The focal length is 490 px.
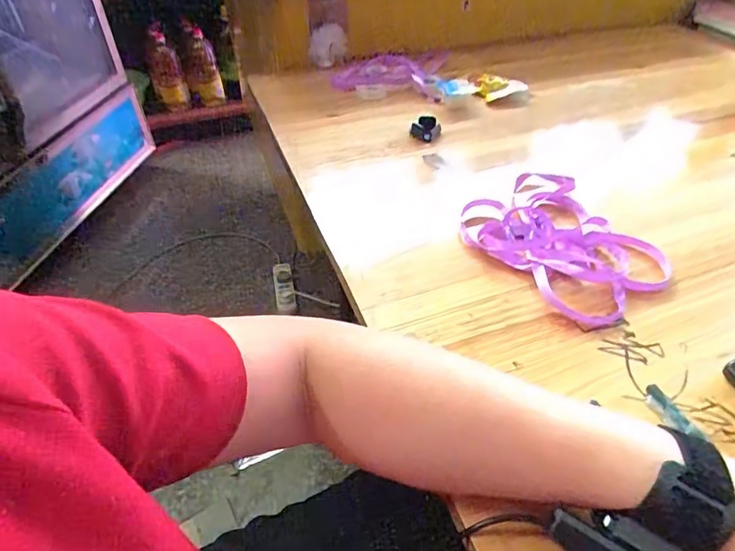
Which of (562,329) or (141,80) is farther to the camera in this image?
(141,80)

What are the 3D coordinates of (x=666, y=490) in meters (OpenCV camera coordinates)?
(0.136, 0.098, 0.224)

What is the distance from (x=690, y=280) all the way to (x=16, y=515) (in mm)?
488

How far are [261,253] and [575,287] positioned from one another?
1.465m

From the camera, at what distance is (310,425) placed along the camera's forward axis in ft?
0.953

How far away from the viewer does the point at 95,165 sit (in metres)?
1.842

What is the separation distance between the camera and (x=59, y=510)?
0.175m

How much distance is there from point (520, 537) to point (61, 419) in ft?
0.796

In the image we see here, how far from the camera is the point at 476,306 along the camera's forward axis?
410 mm

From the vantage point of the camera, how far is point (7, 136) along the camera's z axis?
1.353 m

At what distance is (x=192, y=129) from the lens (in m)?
2.069

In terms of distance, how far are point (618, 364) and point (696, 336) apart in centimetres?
7.6

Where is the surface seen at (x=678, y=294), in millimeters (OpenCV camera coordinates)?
(265, 16, 418)

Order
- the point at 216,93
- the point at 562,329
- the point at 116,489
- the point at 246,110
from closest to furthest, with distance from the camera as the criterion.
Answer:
the point at 116,489
the point at 562,329
the point at 246,110
the point at 216,93

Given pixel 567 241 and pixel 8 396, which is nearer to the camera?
pixel 8 396

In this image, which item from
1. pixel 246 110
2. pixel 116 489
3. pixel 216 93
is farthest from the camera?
pixel 216 93

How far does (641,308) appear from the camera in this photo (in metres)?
0.404

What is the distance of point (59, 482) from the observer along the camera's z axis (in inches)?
7.03

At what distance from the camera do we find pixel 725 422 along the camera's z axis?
0.330 metres

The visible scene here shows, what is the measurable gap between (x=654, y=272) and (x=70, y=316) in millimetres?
439

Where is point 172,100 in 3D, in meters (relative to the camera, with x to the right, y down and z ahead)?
(-0.906, -0.812, 2.278)

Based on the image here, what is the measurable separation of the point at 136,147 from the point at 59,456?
2.037 m

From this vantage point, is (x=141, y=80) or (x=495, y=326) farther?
(x=141, y=80)
